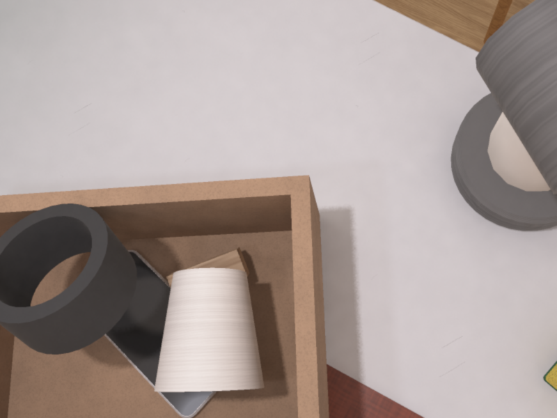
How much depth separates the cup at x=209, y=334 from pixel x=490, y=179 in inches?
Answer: Approximately 2.8 inches
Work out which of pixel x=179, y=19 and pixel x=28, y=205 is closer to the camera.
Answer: Pixel x=28, y=205
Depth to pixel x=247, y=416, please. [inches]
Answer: Approximately 20.1 inches
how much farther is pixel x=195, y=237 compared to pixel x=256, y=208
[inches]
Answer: Approximately 3.5 inches
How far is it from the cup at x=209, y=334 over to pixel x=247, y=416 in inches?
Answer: Approximately 4.6 inches
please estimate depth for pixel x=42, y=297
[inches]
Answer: Approximately 22.1 inches
